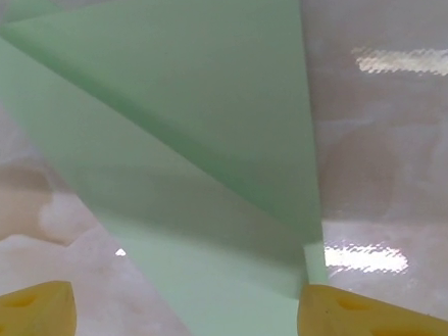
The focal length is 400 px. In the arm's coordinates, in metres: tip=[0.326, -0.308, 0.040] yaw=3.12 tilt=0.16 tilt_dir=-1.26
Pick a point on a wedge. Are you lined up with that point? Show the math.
Wedge: at (201, 111)
Where the gripper would land: (191, 248)
Error right in the picture ≈ 0.001 m
Error up in the picture ≈ 0.040 m
Picture right, in the arm's axes = (cos(yaw), sin(yaw)) = (cos(3.12), sin(3.12)) = (-1.000, 0.022)
Picture up, in the arm's axes = (-sin(yaw), cos(yaw)) = (-0.022, -1.000)
Move = error right * picture right + error up * picture up = 0.001 * (-1.000, 0.022) + 0.040 * (-0.022, -1.000) = (-0.002, -0.040) m
New position = tip + move = (0.326, -0.308) + (-0.002, -0.040) = (0.324, -0.348) m
Length of the move = sqrt((-0.002)^2 + (-0.040)^2) = 0.040 m
Lined up (within 0.02 m)? 0.040 >= 0.02, so no
